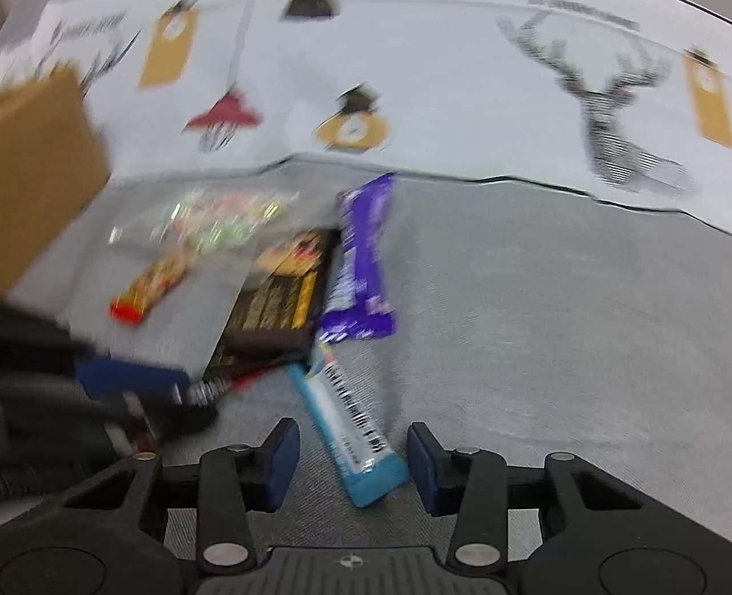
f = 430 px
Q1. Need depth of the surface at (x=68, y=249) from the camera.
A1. 28 cm

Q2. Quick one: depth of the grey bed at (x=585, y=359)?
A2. 19 cm

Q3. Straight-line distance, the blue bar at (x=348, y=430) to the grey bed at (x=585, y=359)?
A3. 12 cm

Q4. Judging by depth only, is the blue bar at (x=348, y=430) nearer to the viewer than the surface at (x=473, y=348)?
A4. yes

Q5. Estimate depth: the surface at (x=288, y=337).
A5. 19 cm

